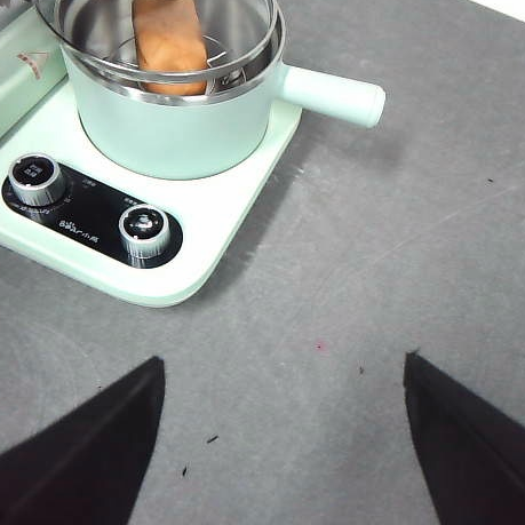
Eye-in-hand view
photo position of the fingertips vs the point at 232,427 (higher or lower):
higher
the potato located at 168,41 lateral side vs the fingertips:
left
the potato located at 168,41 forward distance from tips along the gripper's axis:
28.0 cm
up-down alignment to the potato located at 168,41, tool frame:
up: 7.6 cm
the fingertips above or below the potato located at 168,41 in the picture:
below
